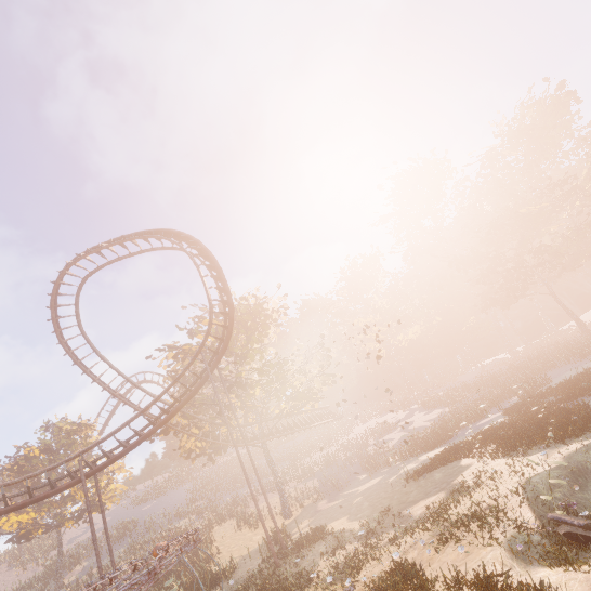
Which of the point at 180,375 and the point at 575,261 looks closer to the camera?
the point at 180,375

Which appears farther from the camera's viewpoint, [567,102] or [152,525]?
[567,102]

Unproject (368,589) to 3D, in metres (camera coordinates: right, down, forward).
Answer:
(2.32, 9.30, 10.43)

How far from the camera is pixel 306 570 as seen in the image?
13.4 metres

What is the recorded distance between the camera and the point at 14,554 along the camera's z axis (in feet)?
169

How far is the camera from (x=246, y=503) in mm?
35976

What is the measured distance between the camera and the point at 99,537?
151 feet

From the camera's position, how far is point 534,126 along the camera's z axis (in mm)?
52873

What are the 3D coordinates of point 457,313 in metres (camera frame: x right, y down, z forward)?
(28.93, 3.30, 60.04)

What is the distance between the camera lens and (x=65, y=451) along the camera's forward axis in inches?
1399

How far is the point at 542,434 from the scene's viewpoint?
13478 mm

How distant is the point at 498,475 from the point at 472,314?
72195 millimetres

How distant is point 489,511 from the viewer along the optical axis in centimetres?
992

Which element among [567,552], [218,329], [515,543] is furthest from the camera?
[218,329]

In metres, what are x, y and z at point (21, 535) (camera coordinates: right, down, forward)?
(-22.78, 20.06, 29.41)

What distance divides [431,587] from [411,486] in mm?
10992

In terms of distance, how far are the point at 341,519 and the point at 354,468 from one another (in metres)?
14.0

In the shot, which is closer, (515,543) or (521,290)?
(515,543)

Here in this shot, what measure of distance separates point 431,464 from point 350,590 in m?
11.1

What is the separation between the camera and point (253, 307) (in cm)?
3217

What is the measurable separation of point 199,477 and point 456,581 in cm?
6450

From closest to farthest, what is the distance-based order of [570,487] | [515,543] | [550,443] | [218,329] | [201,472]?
1. [515,543]
2. [570,487]
3. [550,443]
4. [218,329]
5. [201,472]

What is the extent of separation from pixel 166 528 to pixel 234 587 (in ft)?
82.8
